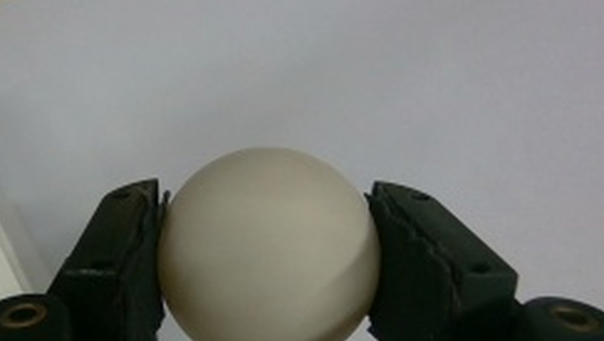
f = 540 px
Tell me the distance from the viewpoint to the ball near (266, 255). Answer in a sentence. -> Looking through the camera, the ball near (266, 255) is about 0.081 meters away.
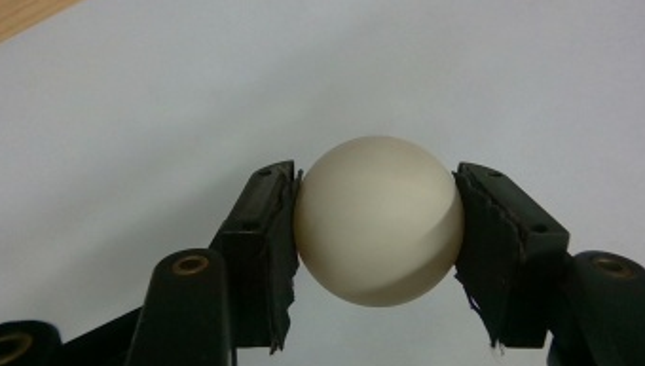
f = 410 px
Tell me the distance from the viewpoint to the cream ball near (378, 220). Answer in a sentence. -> Looking through the camera, the cream ball near (378, 220) is about 0.084 meters away.
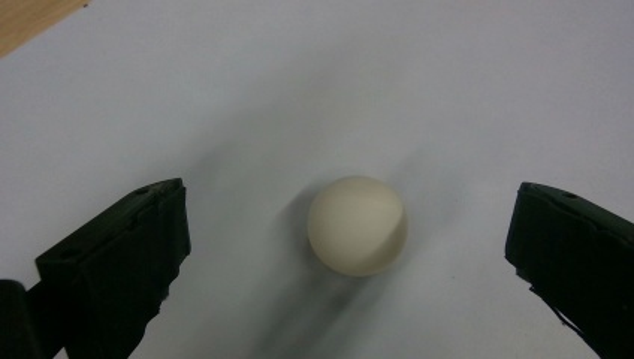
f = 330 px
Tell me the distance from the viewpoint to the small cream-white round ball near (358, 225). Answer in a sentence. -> Looking through the camera, the small cream-white round ball near (358, 225) is about 0.116 meters away.
